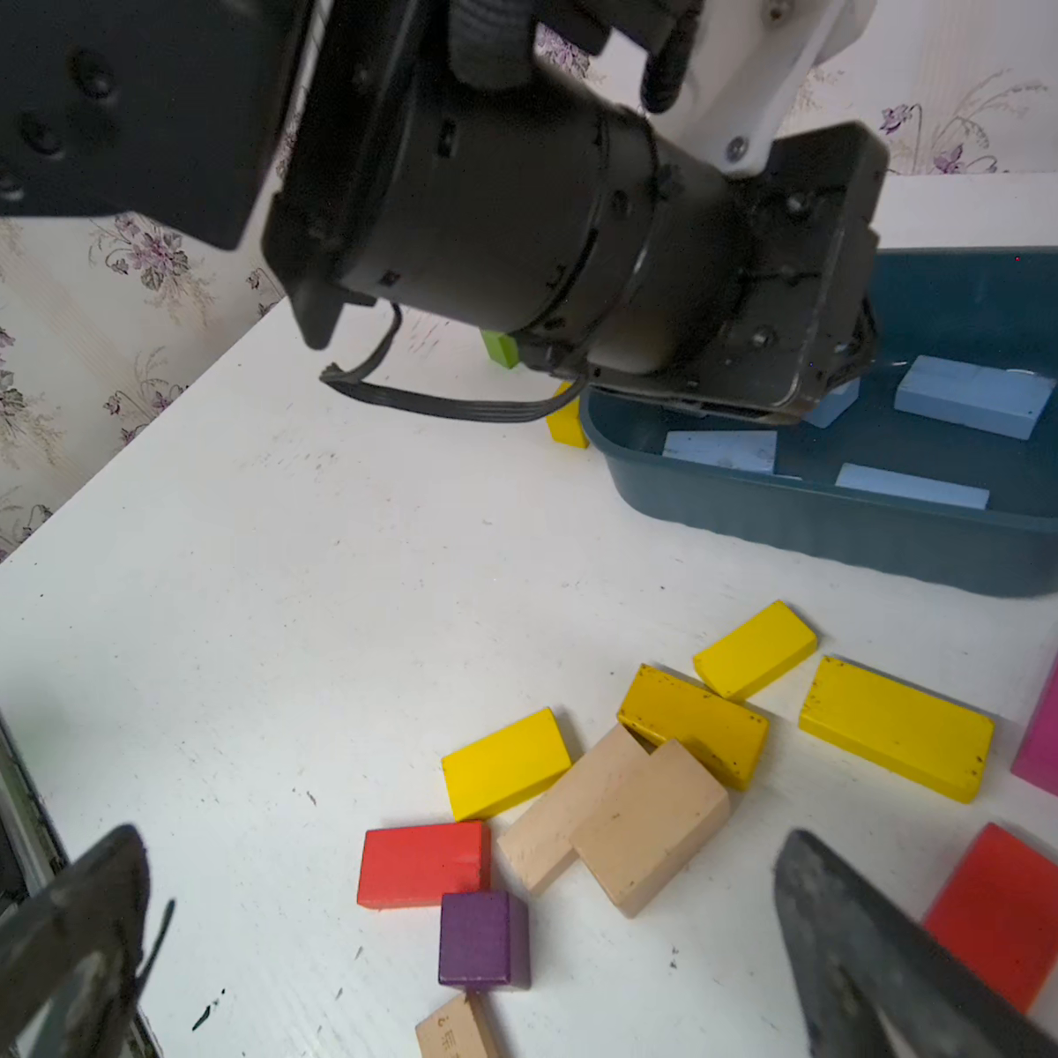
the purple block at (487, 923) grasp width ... 0.035 metres.
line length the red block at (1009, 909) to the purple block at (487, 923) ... 0.179 metres.
